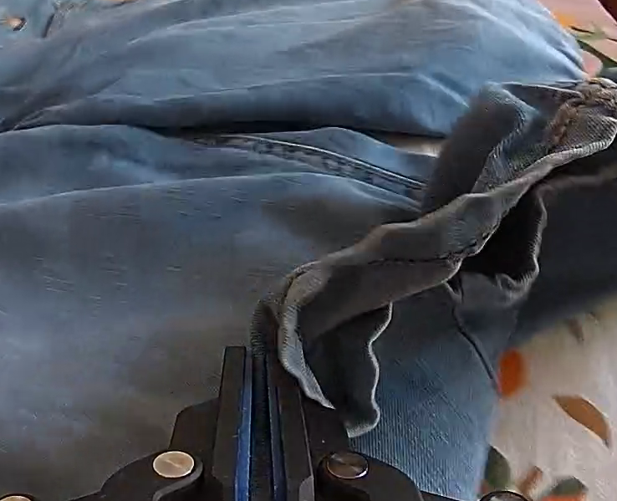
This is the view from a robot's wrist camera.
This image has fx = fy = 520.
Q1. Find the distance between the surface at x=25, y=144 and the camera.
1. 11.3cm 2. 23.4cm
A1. 2

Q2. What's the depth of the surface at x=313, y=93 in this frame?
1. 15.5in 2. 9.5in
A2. 2

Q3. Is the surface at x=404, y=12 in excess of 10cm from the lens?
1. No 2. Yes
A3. 2

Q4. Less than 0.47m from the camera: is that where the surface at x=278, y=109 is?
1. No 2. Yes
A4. 2

